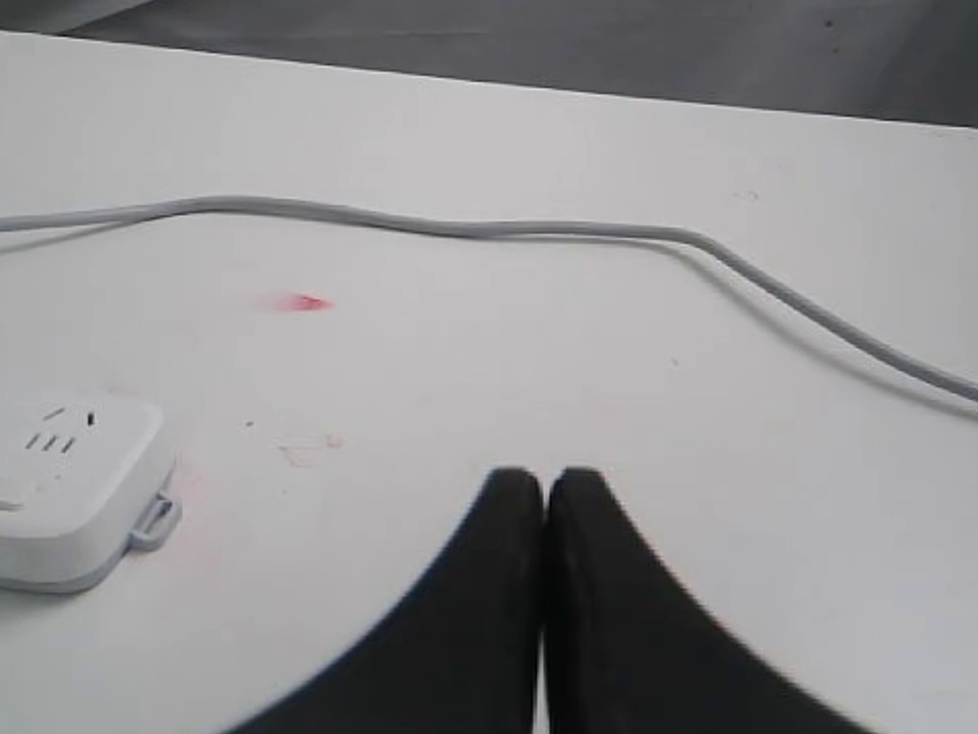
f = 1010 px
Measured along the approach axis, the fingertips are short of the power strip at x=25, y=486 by 192 mm.
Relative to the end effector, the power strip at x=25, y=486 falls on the left.
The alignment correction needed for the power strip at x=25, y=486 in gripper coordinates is 164 mm left and 95 mm down.
